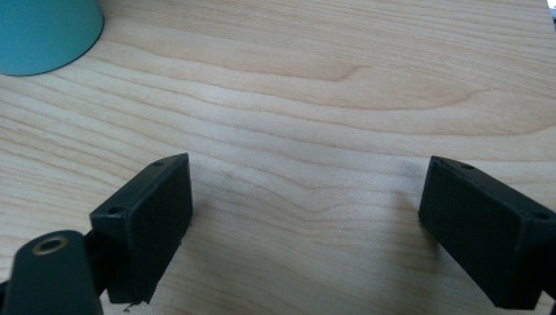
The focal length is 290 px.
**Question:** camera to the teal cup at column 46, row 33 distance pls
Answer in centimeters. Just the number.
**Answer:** 12.0

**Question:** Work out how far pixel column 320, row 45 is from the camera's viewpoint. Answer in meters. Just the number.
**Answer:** 0.141

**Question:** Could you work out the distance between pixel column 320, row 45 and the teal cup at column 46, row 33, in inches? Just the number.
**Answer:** 4.8

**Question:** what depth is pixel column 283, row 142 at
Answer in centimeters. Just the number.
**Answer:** 11.5

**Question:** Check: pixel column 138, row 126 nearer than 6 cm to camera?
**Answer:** nope

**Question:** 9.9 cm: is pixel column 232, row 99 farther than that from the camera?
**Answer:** yep

